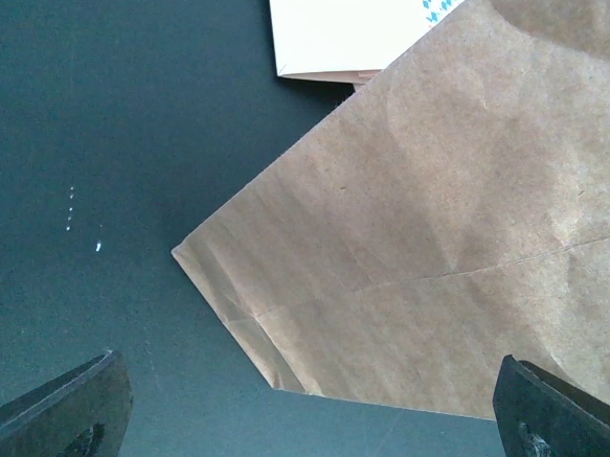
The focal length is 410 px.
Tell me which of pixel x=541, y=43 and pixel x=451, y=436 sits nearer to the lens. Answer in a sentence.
When pixel x=541, y=43 and pixel x=451, y=436 are compared by distance to the camera, the closer is pixel x=541, y=43.
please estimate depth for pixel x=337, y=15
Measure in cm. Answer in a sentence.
The depth of pixel x=337, y=15 is 37.8 cm.
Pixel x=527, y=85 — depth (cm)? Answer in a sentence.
The range from the camera to pixel x=527, y=85 is 8.3 cm.
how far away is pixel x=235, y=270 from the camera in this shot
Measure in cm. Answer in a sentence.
Measured from the camera, pixel x=235, y=270 is 22.4 cm away.
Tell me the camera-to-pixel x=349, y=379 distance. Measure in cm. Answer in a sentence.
Pixel x=349, y=379 is at a depth of 20.0 cm.
